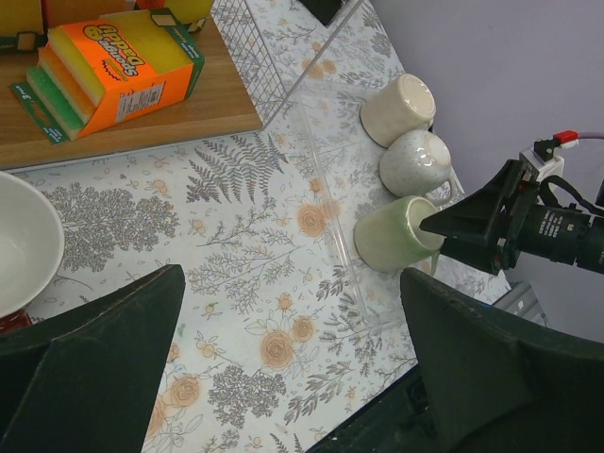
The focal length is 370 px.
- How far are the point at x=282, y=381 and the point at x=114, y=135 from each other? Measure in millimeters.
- The estimated distance from the point at x=114, y=135 to the point at x=282, y=381 is 315 millimeters.
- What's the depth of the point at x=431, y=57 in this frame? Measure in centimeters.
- The distance between the lens and the point at x=431, y=57 is 72 centimeters.
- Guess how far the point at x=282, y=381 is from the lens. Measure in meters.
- The estimated depth of the point at x=282, y=381 from the camera is 0.40 meters.
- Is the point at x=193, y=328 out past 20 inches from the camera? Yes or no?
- no
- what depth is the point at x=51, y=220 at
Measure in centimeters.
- The estimated depth of the point at x=51, y=220 from the camera is 28 centimeters.
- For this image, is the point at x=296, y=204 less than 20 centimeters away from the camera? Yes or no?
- no
